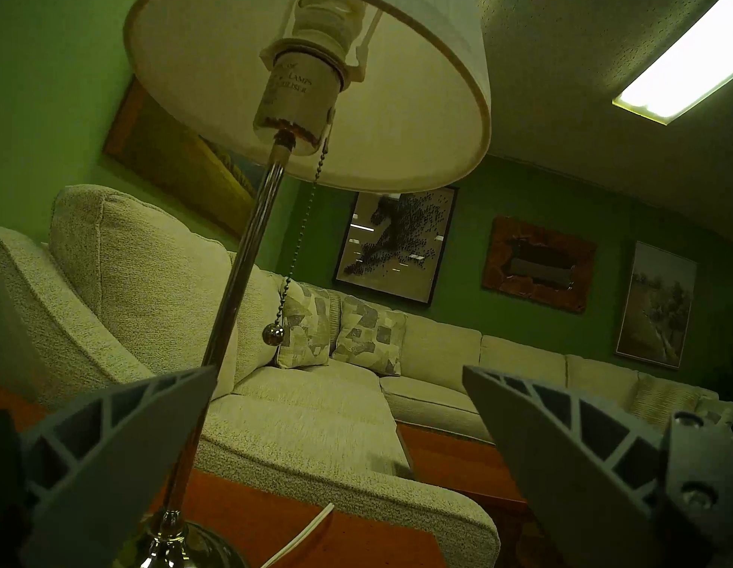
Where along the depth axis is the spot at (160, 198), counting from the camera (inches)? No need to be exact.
Its depth is about 43 inches.

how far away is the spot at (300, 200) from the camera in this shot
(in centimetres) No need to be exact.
Around 284 centimetres.

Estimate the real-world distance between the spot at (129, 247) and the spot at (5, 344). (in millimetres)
Roughly 252 millimetres in a straight line.

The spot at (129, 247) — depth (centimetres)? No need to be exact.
I'd say 59 centimetres.

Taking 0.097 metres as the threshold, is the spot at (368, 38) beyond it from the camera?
Yes

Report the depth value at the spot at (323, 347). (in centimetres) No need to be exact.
Somewhere near 199 centimetres.

